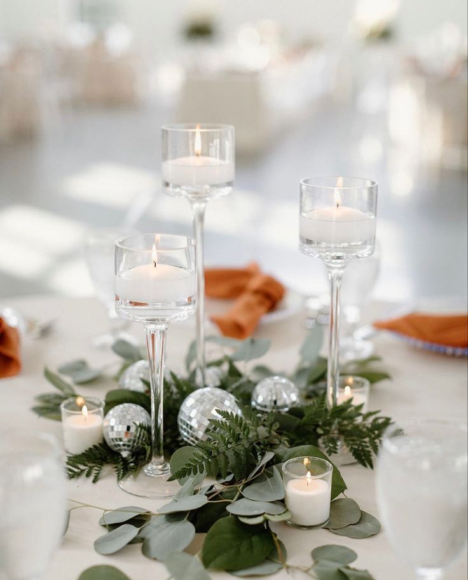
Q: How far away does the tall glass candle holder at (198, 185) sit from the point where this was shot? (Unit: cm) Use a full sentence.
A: The tall glass candle holder at (198, 185) sits 136.3cm from the camera.
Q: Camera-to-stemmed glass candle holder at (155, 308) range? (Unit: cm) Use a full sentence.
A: Seen from the camera, the stemmed glass candle holder at (155, 308) lies at a depth of 117.3cm.
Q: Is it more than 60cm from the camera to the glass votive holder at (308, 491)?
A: yes
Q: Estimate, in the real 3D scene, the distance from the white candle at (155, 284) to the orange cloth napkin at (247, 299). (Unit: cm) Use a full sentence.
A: The segment joining the white candle at (155, 284) and the orange cloth napkin at (247, 299) has a length of 51.6cm.
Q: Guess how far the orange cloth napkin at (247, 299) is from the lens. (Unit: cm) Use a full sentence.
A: From the lens, the orange cloth napkin at (247, 299) is about 167.5cm away.
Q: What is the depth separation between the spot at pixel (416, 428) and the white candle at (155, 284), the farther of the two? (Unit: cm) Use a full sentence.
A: The depth gap between the spot at pixel (416, 428) and the farther white candle at (155, 284) is 18.1cm.
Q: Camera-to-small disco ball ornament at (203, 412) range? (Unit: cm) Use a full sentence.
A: The z-distance from the camera to the small disco ball ornament at (203, 412) is 125.4cm.
